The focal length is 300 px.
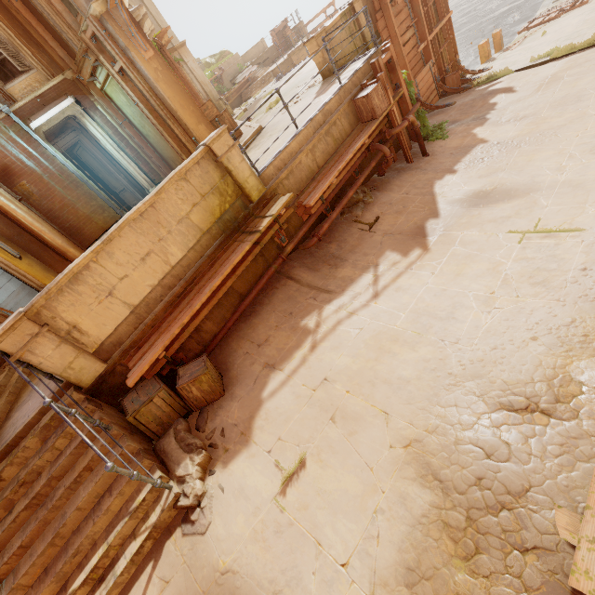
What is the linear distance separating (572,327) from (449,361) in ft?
4.88

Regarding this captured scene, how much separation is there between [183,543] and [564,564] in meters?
3.91

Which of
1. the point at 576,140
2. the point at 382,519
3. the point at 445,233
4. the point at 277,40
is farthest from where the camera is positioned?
the point at 277,40

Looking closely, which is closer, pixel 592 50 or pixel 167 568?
pixel 167 568

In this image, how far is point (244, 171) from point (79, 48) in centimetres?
776

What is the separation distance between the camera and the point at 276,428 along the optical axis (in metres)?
4.44

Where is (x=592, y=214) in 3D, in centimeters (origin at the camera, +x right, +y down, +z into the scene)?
(494, -139, 498)

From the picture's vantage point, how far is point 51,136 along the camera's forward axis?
38.1 ft

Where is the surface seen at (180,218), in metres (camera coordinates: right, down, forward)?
(-2.25, -1.53, 5.73)

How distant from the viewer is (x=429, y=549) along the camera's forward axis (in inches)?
112

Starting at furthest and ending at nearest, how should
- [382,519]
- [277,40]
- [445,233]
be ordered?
[277,40], [445,233], [382,519]

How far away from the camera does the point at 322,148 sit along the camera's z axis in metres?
7.62

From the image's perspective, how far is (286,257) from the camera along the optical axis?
7352 millimetres

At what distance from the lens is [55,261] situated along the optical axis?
10242 millimetres

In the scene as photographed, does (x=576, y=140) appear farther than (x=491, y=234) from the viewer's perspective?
Yes

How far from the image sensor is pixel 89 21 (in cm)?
770

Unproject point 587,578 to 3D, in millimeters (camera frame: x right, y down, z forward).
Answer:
(2154, 2092, 2213)

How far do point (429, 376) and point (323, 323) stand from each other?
2.12 meters

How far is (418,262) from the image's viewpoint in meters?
6.05

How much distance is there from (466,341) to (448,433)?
1.43 meters

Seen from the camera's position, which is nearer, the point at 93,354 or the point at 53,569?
the point at 53,569

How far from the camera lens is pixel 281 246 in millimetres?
7234

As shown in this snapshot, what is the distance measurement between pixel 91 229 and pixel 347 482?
1181cm
